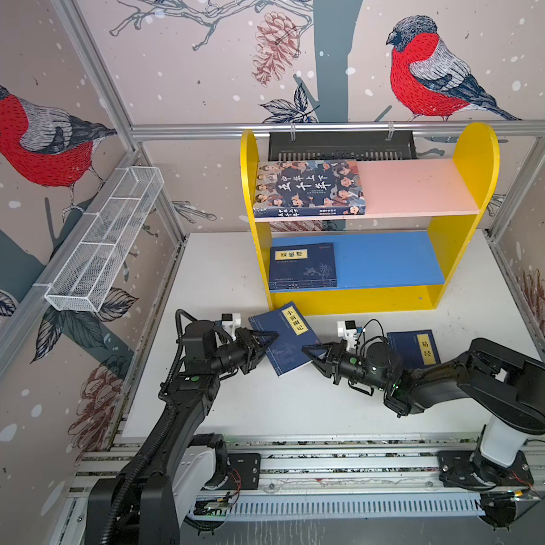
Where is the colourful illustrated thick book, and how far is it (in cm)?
(285, 188), 72.3 cm
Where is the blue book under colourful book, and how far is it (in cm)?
(297, 266), 92.8 cm
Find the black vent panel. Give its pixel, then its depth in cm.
(306, 146), 95.5 cm
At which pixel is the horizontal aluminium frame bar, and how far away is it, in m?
(504, 126), 0.937 m
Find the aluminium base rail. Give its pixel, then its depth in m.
(304, 481), 0.735 m
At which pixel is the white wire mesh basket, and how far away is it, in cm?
(81, 283), 70.6 cm
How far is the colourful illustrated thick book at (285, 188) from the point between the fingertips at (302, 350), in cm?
37.6
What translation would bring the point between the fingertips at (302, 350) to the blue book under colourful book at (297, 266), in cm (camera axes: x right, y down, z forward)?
-2.2, -19.6, 14.8
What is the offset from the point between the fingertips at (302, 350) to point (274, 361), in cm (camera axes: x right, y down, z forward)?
-6.2, 1.8, -2.8
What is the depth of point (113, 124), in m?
0.902
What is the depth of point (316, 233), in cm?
124.7
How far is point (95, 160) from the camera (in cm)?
83.0
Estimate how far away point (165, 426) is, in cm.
51.2
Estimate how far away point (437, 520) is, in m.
0.692
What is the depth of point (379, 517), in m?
0.697
